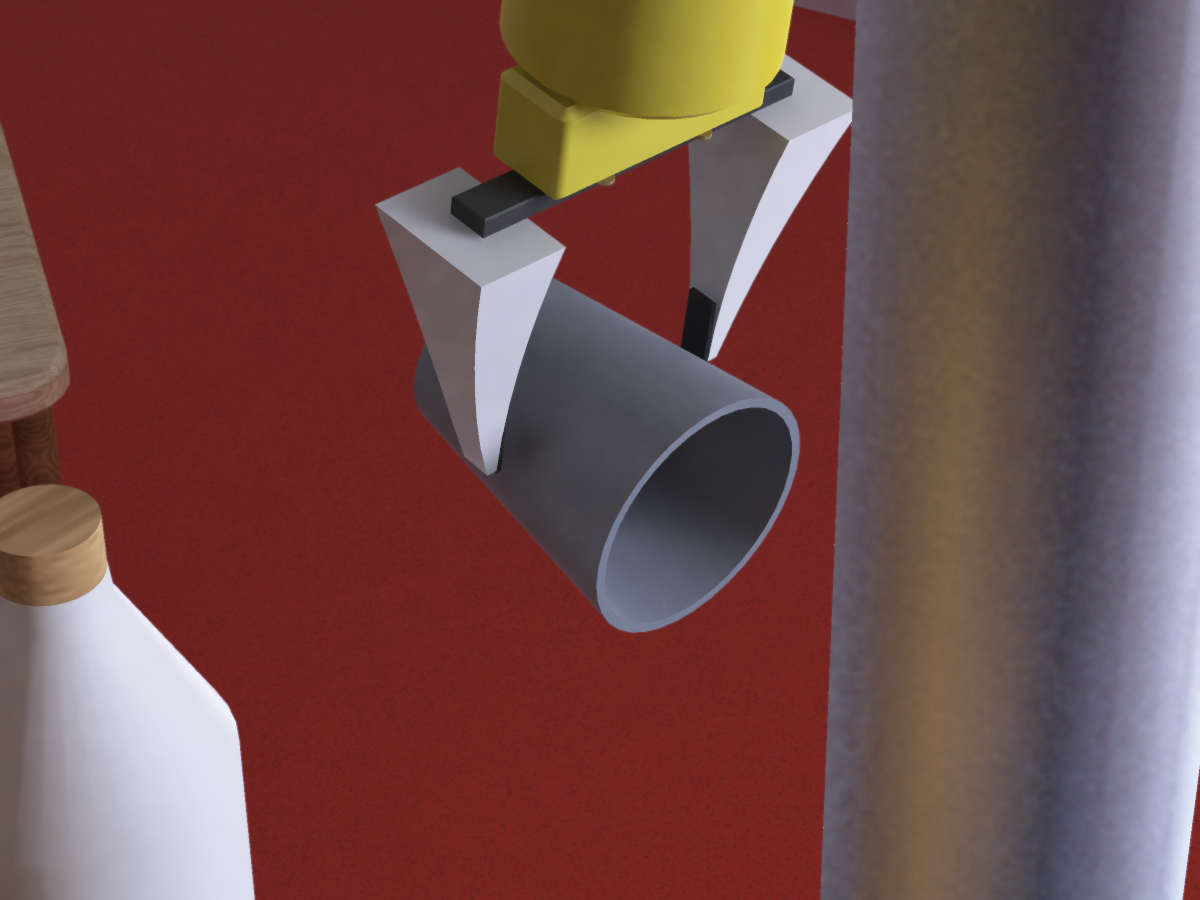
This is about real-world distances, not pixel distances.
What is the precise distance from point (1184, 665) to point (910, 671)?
1.81 inches

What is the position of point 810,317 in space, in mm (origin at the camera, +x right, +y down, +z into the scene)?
(193, -122, 3013)

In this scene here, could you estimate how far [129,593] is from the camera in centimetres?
269.2

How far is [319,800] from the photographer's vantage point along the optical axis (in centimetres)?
248.6

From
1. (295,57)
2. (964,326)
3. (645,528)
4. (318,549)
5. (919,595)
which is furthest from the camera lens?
(295,57)

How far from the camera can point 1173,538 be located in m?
0.53

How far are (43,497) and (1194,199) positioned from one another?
0.42m

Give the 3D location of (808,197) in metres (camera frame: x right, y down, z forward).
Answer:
(0.202, -0.245, 3.183)

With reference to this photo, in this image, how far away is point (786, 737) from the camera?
253.9 cm

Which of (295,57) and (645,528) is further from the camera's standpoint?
(295,57)

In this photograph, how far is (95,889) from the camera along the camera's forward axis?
845mm

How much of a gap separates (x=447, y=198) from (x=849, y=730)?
0.925 ft

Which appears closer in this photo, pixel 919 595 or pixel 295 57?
pixel 919 595

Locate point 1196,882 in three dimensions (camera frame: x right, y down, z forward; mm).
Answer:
(437, 317, 2405)

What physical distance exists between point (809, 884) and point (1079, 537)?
1912 mm

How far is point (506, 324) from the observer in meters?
0.82

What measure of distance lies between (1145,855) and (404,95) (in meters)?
2.83

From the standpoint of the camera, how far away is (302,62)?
340.8 cm

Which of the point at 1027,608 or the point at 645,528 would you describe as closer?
the point at 1027,608

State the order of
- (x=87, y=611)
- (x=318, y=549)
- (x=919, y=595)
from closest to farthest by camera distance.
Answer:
(x=919, y=595) < (x=87, y=611) < (x=318, y=549)

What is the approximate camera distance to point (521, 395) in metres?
0.88

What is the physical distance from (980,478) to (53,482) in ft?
5.65

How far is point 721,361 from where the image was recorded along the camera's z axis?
9.700 feet
